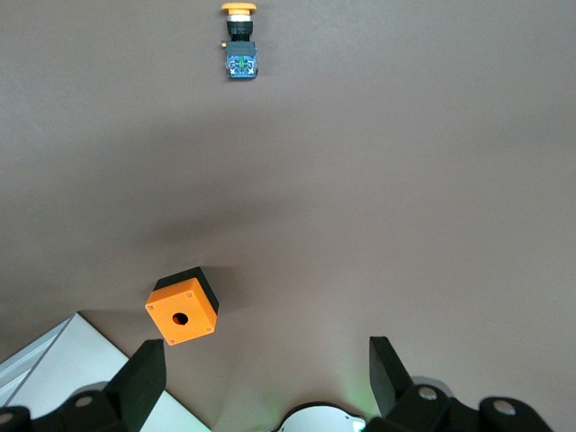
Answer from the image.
Q: From fingertips to the orange box at pixel (183, 305), what's the distance?
[A] 9.9 centimetres [B] 22.6 centimetres [C] 14.9 centimetres [D] 34.2 centimetres
A: D
